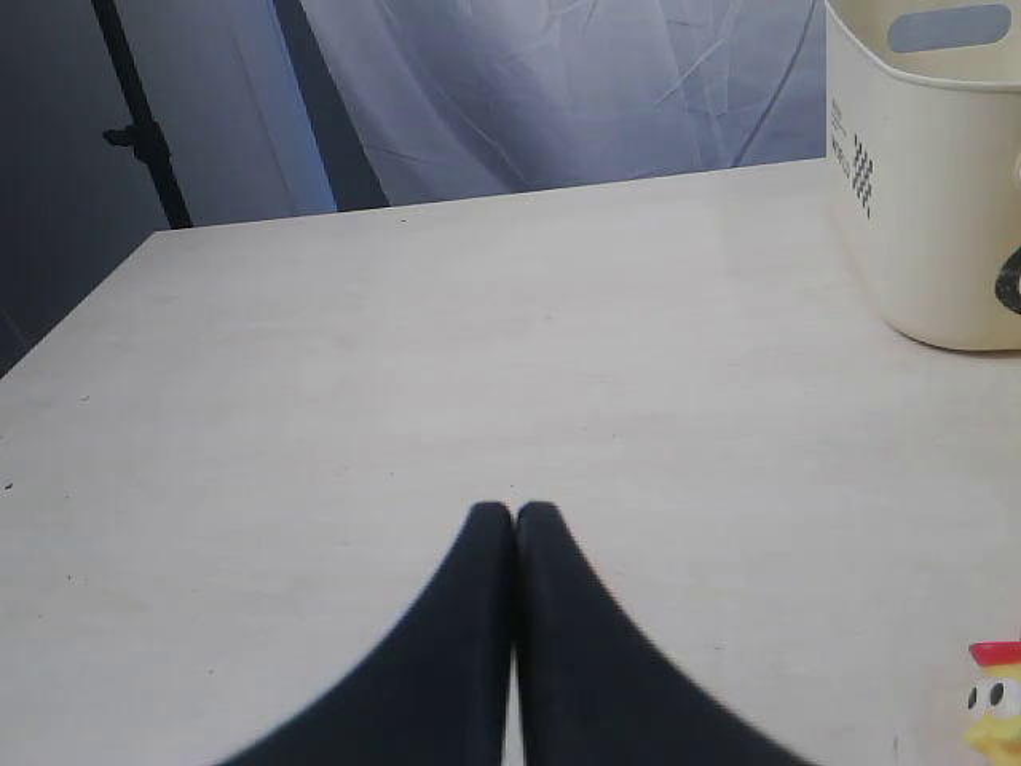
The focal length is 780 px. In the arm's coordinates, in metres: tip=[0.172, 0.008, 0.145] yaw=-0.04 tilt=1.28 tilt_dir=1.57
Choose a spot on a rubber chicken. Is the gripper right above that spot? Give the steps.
Rubber chicken: at (994, 701)
Where the gripper would land: below the image
Error right in the image ≈ 0.139 m
Error up in the image ≈ 0.062 m
Image right, in the arm's axes = (cos(yaw), sin(yaw)) = (cos(-0.04), sin(-0.04)) = (0.999, -0.040)
Image up, in the arm's axes = (-sin(yaw), cos(yaw)) = (0.040, 0.999)
Move = error right × image right + error up × image up = 0.139 × (0.999, -0.040) + 0.062 × (0.040, 0.999) = (0.141, 0.056) m
Goal = tip + move = (0.172, 0.008) + (0.141, 0.056) = (0.313, 0.064) m
Length of the move = √(0.141² + 0.056²) = 0.152 m
Lined up (within 0.02 m)? 0.152 ≥ 0.02, so no
